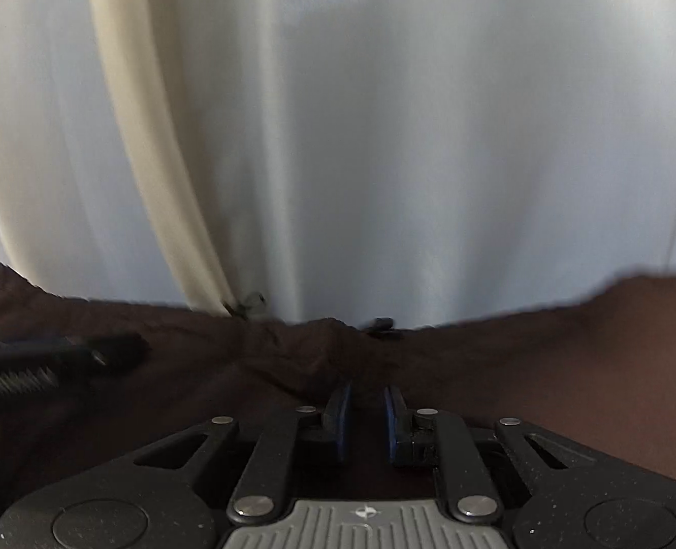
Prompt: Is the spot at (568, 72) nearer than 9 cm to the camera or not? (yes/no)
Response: No

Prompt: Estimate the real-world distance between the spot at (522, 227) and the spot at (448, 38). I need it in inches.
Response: Estimated: 6.2 in.

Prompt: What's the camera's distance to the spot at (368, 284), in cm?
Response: Somewhere near 30.0 cm.

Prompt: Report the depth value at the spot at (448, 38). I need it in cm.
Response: The spot at (448, 38) sits about 21.2 cm away.

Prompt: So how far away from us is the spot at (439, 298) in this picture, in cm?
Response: 29.8 cm.

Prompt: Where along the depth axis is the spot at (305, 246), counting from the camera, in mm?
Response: Approximately 286 mm.

